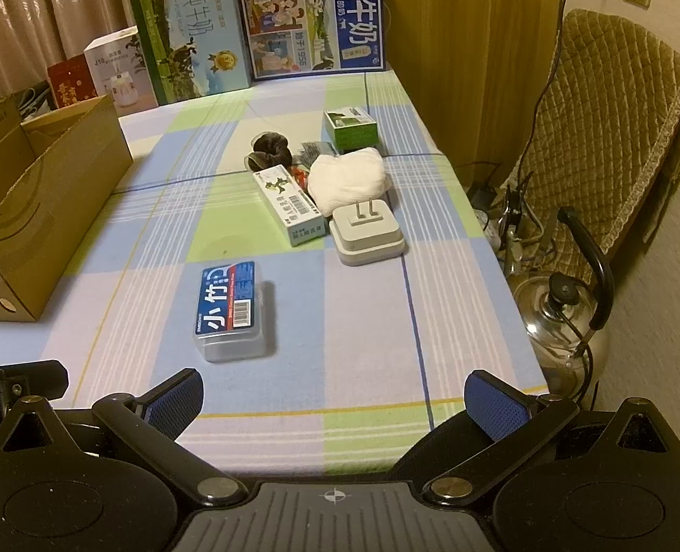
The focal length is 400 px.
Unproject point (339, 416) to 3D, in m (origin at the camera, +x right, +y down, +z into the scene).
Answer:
(0.000, 0.102, 0.278)

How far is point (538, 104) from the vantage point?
842 mm

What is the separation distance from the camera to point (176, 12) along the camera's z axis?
0.60 m

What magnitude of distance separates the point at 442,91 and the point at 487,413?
3.164 ft

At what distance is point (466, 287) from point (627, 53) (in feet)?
2.05

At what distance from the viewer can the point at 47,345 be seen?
0.33 metres

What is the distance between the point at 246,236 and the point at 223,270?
91mm

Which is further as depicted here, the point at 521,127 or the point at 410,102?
the point at 521,127

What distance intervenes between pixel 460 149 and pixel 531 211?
0.27 metres

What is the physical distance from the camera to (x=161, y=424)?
93 mm

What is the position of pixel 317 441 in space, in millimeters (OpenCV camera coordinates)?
(-15, 117, 265)

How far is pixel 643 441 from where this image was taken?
6.5 cm

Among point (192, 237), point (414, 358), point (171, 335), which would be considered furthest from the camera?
point (192, 237)

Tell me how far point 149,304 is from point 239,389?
0.470 ft

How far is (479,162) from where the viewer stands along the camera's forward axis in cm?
106.8

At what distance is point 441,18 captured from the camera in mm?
761

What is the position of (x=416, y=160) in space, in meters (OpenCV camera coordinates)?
(0.101, -0.153, 0.510)

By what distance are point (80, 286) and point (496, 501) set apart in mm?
468

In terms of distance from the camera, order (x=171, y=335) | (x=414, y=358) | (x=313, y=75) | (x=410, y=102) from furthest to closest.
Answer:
1. (x=313, y=75)
2. (x=410, y=102)
3. (x=171, y=335)
4. (x=414, y=358)

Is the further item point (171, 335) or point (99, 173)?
point (99, 173)

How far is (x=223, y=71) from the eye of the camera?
28.11 inches

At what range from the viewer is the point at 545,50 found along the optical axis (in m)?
0.82

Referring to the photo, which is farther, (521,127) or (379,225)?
(521,127)
